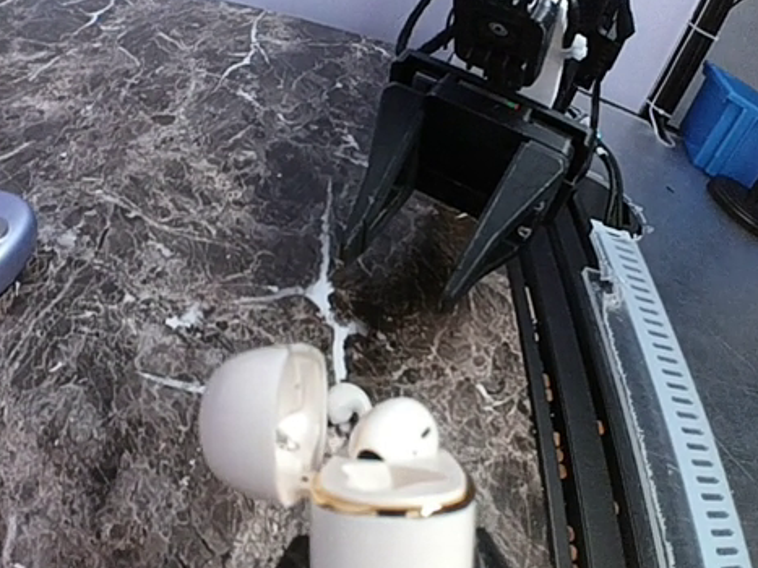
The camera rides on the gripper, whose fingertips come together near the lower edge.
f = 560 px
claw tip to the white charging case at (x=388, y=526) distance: 0.04 meters.
